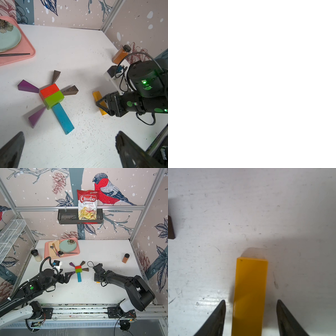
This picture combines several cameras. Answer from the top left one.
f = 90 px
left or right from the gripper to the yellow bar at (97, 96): right
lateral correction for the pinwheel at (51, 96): left 6.0 centimetres
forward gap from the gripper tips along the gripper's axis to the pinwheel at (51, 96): 19.2 centimetres
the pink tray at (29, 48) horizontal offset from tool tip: left 17.7 centimetres
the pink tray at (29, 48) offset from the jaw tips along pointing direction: 37.2 centimetres
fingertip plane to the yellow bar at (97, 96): 26.1 centimetres
